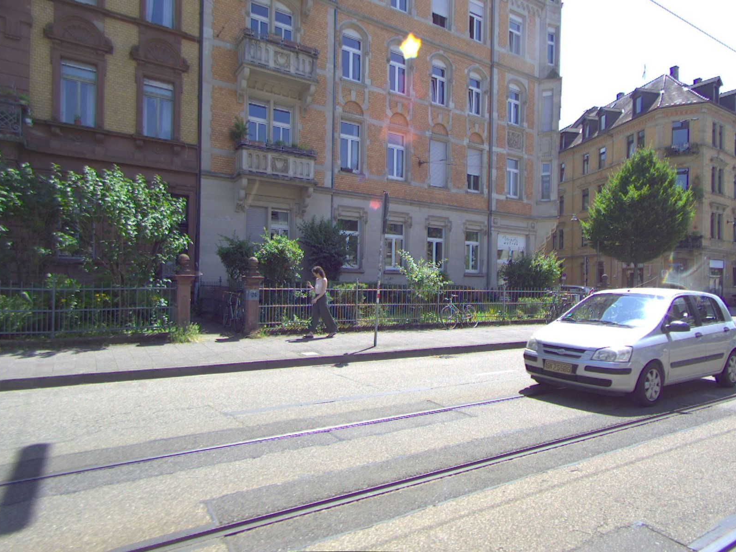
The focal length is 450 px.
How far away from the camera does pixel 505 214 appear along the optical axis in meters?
24.8

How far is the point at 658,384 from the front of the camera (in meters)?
6.33

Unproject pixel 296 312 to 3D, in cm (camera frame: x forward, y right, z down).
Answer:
(1451, -232, 113)

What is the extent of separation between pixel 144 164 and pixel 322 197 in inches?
267

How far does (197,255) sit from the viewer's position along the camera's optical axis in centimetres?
1596

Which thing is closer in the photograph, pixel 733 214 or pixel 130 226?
pixel 130 226

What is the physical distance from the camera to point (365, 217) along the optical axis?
20.0 meters

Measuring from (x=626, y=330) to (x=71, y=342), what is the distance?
9797 millimetres

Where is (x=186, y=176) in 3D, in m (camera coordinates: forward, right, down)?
(15.84, -6.44, -3.37)

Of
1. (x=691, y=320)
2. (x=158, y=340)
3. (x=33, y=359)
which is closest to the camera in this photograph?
(x=691, y=320)

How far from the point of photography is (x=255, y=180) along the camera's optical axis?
17.1 m

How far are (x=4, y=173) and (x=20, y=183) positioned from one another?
0.82 meters

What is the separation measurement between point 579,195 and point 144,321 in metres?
47.3

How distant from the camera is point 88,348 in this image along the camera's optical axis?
812 cm

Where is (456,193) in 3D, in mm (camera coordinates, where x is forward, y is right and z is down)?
(22970, 4417, -3952)

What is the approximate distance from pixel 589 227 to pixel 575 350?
23.3 m

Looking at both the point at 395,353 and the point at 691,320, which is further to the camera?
the point at 395,353

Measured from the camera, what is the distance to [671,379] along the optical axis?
250 inches

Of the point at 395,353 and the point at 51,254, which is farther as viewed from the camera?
the point at 51,254

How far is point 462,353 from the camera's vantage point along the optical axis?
9.95 meters

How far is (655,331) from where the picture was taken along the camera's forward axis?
643cm

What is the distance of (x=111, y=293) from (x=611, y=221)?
25339 mm

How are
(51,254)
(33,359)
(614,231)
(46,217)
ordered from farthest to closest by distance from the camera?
(614,231), (51,254), (46,217), (33,359)
